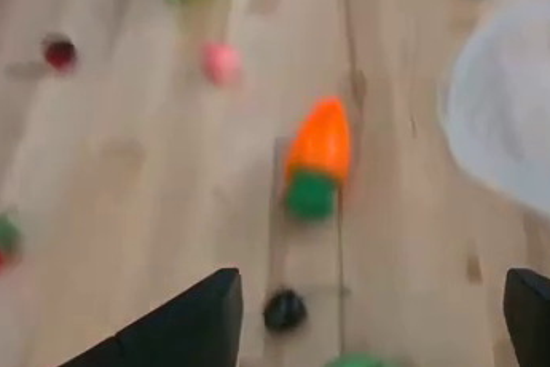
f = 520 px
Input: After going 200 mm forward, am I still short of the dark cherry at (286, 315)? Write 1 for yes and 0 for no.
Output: 0
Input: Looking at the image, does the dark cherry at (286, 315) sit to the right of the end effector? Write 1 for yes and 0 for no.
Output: 0
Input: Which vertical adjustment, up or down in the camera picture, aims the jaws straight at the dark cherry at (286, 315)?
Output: down
